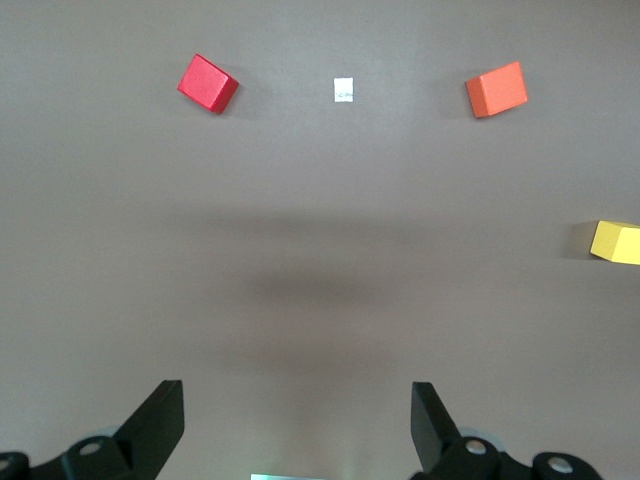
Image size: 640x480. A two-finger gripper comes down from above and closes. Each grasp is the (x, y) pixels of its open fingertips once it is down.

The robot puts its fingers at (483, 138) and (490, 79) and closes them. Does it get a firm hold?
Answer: No

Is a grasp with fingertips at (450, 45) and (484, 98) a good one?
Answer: No

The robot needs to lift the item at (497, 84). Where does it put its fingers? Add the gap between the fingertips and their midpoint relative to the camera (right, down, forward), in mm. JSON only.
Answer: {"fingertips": [[475, 65], [507, 117]], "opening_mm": 79, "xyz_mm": [216, -195, 493]}

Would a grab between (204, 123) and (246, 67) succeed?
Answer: Yes

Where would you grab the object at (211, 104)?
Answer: [[192, 112], [226, 57]]

